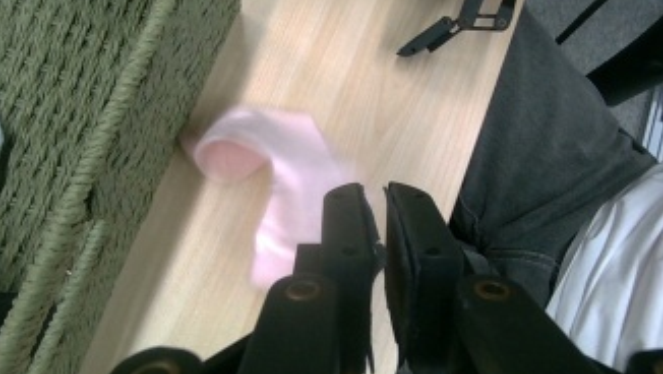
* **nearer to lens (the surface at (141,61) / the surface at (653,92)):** surface at (141,61)
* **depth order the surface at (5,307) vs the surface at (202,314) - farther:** surface at (202,314)
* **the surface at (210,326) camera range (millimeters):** 267
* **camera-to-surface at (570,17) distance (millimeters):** 1192
